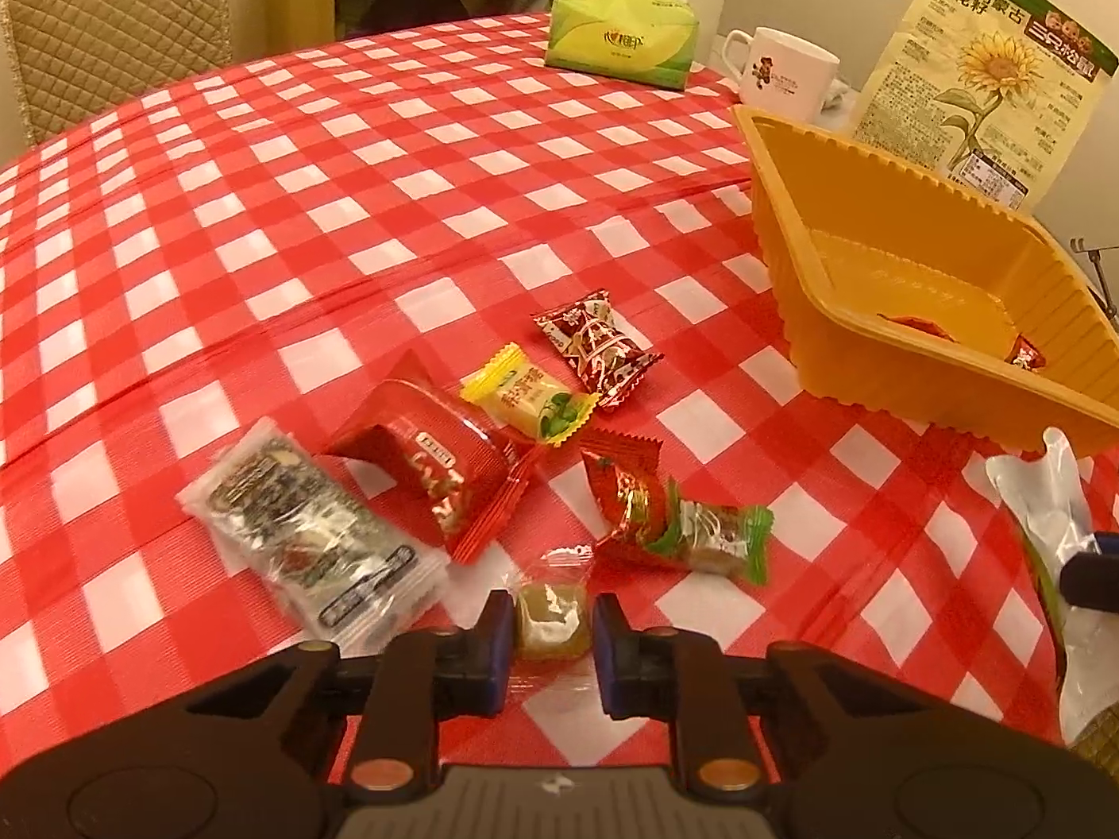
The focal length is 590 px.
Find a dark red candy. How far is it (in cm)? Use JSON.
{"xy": [596, 347], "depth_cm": 23.6}
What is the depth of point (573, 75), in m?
0.464
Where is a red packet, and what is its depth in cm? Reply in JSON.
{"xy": [437, 458], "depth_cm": 18.0}
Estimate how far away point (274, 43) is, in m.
0.948
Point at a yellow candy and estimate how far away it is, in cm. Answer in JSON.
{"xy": [529, 393], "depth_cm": 22.0}
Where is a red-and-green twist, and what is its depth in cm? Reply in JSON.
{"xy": [676, 514], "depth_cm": 19.4}
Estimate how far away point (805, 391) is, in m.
0.261
